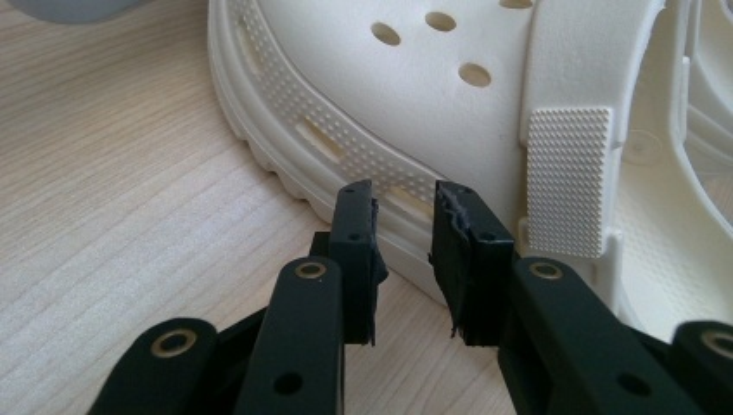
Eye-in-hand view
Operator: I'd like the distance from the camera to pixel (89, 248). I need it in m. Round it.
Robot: 0.12 meters
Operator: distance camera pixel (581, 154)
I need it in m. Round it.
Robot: 0.09 meters
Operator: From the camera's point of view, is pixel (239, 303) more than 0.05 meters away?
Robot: yes
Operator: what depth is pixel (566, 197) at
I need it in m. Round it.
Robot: 0.09 meters
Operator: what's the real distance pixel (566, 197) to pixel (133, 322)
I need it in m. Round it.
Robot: 0.13 meters
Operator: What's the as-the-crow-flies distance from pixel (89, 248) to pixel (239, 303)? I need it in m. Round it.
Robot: 0.05 meters
